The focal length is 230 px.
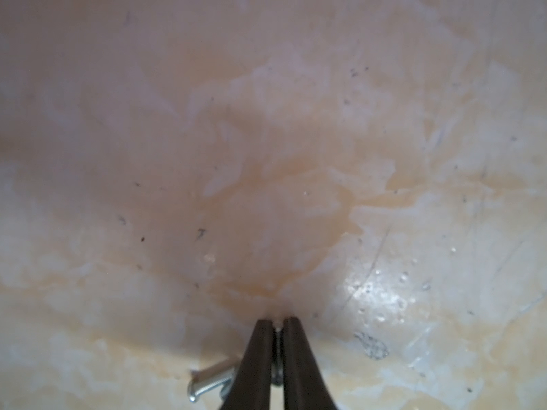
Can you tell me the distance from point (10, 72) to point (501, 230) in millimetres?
185

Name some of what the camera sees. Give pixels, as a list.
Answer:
- small silver screw (277,341)

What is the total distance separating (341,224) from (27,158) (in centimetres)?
12.0

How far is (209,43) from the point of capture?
2.99 inches

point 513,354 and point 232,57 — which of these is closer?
point 232,57

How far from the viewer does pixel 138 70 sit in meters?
0.079

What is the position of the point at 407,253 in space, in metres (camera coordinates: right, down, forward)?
(0.052, 0.018, 0.089)

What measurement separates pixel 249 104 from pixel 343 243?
60mm

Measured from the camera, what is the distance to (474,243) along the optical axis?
88mm

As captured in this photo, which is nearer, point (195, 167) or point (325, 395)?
point (325, 395)

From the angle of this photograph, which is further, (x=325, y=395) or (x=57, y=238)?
(x=57, y=238)

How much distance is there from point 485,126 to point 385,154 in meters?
0.035

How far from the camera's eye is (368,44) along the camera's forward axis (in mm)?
75

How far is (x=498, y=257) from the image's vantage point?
8.9 cm

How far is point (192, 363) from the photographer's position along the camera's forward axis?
103 millimetres

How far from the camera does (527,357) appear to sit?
0.320 ft

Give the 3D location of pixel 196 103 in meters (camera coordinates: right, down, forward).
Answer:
(-0.027, -0.033, 0.080)

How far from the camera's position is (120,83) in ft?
0.261
